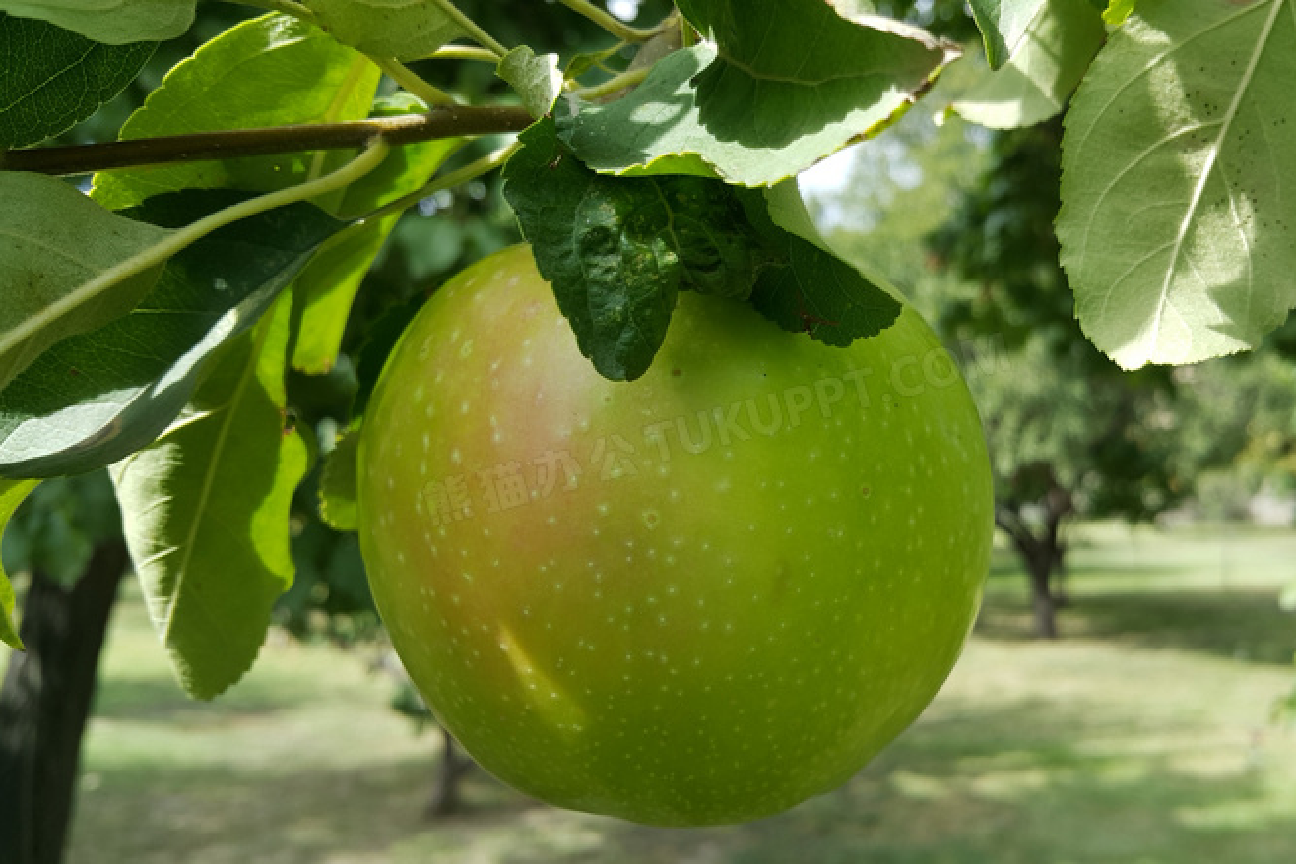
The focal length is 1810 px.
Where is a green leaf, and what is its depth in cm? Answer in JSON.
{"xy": [217, 510], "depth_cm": 25.4}
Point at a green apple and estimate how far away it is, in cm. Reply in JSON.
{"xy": [672, 548], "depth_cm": 21.1}
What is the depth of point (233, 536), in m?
0.26
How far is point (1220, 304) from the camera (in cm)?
20.7
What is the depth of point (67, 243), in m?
0.19
